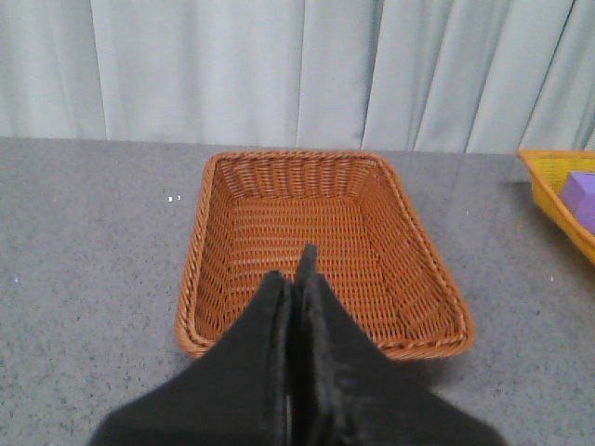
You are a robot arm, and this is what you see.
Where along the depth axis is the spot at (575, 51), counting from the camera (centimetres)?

That's 72.9 cm.

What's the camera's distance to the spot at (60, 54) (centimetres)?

Its depth is about 67.9 cm.

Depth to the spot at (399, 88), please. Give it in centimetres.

Around 74.1 cm.

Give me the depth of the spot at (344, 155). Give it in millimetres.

It's roughly 620 mm from the lens.

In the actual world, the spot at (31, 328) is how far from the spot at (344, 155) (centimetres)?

roughly 40.9 cm

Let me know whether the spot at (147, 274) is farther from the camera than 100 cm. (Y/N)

N

